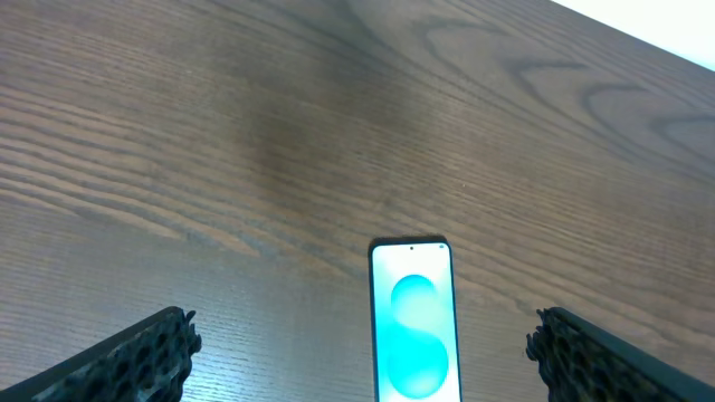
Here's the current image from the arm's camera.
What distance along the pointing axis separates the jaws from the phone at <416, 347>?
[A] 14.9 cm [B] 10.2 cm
[A] 14.9 cm
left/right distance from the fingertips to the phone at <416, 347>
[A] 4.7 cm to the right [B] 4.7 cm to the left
[A] 4.7 cm to the right
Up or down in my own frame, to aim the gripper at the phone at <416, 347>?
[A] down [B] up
[A] down
